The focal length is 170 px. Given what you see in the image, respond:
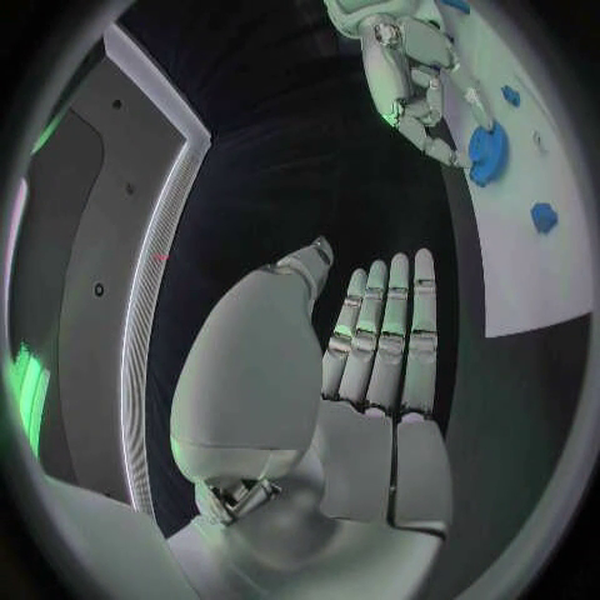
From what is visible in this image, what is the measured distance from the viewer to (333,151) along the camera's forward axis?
0.678 metres

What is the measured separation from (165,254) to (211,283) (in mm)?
785

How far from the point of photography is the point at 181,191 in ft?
3.817

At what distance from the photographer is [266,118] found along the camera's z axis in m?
0.977

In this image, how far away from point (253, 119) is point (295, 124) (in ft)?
1.764

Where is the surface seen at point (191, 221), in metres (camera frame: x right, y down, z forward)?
(-0.823, -0.470, 1.066)

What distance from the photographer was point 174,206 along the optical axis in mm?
1139

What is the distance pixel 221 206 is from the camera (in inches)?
36.48

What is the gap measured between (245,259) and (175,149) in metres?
1.327

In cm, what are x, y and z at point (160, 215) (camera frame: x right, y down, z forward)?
(-118.1, -56.8, 106.3)

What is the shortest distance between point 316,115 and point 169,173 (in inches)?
50.18

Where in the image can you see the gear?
[488,149]

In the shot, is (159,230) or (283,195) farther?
(159,230)

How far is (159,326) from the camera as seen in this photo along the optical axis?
102.9 centimetres

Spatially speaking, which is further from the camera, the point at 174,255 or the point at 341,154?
the point at 174,255

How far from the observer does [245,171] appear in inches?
35.68

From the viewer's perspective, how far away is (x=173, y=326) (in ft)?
3.057
